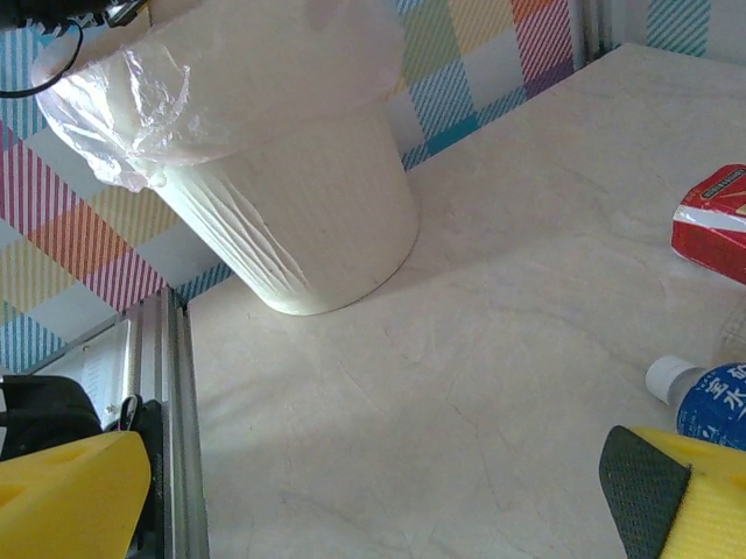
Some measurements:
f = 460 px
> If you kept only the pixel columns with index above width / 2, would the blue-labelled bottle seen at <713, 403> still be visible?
Yes.
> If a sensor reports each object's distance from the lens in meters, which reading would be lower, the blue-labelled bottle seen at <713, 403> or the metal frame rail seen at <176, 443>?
The blue-labelled bottle.
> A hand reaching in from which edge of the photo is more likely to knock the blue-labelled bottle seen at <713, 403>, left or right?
Right.
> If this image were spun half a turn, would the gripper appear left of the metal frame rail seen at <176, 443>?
Yes.
